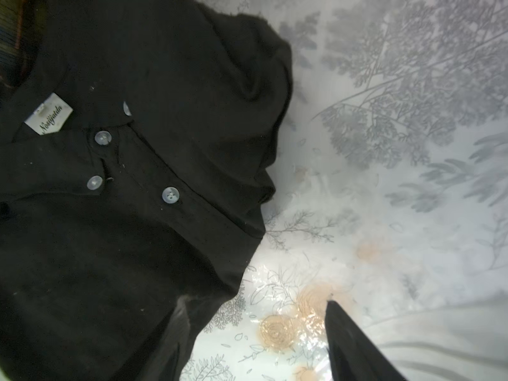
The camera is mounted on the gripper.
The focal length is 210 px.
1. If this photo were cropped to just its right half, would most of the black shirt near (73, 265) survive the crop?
No
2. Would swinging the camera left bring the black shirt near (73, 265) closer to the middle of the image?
Yes
